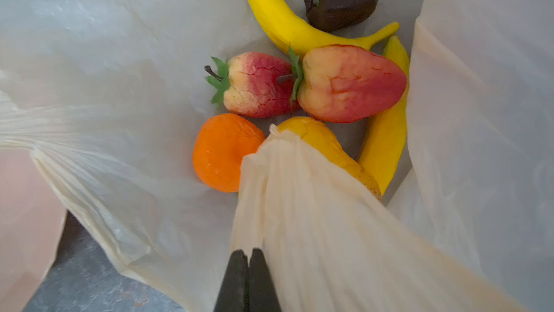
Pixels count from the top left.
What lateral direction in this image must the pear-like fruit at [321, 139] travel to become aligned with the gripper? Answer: left
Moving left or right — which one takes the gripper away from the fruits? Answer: left
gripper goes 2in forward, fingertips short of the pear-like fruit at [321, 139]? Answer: yes
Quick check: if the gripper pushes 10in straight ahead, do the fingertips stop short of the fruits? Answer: no
